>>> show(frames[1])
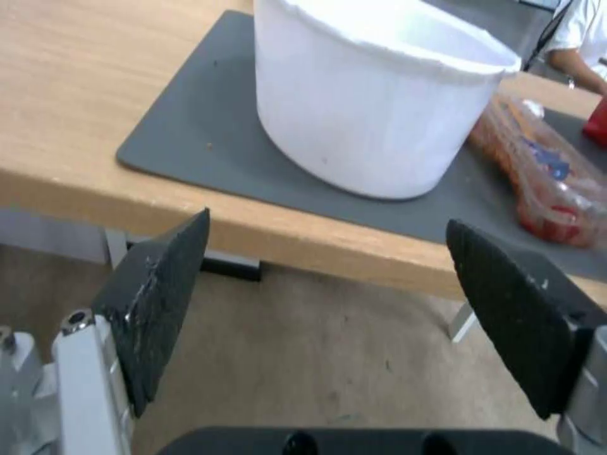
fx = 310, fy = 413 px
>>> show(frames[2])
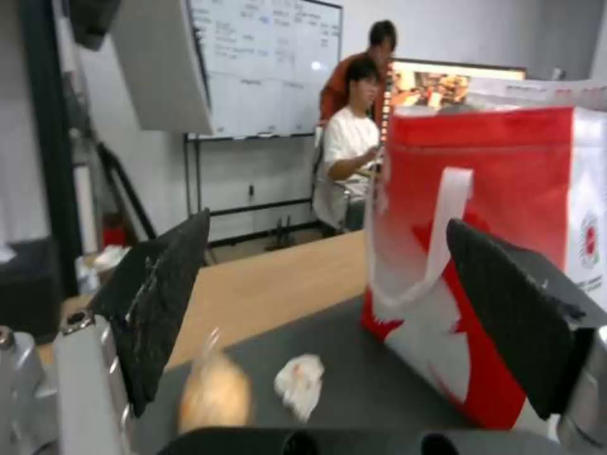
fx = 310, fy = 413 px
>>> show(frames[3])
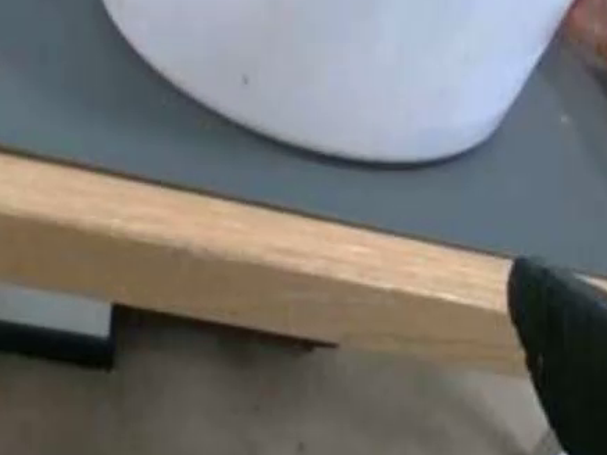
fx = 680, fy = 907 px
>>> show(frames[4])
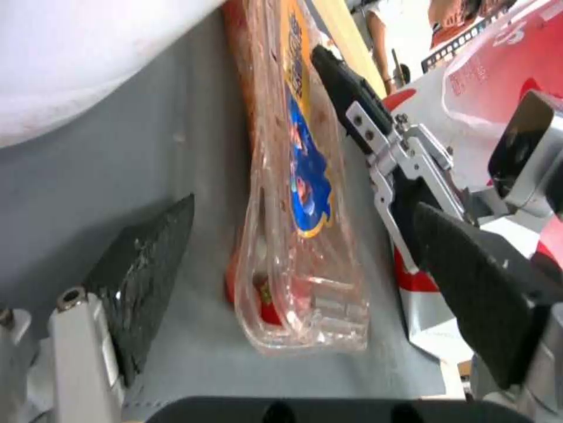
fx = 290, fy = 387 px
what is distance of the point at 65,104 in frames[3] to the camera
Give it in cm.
Roughly 23.7 centimeters from the viewpoint.
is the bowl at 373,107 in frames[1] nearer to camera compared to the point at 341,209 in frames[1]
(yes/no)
Yes.
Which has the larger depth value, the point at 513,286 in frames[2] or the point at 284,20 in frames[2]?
The point at 284,20 in frames[2] is farther.
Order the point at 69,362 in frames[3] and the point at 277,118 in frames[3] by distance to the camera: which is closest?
That's the point at 277,118 in frames[3].
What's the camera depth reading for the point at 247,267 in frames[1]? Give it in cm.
The point at 247,267 in frames[1] sits about 113.6 centimeters away.
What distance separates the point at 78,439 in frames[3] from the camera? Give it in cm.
Roughly 101.4 centimeters.
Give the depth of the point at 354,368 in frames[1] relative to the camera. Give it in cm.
Roughly 100.7 centimeters.
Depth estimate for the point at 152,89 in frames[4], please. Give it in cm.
Somewhere near 13.4 centimeters.
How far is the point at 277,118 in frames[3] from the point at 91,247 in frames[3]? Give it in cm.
It comes to 7.5 centimeters.
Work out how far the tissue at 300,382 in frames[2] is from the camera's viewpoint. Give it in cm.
That's 40.2 centimeters.
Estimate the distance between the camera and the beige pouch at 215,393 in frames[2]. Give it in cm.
It's about 33.2 centimeters away.
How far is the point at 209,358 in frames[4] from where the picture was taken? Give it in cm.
Maybe 12.0 centimeters.
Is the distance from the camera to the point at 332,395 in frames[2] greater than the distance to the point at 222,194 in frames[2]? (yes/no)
No.
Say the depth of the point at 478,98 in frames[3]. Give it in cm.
It's 26.5 centimeters away.
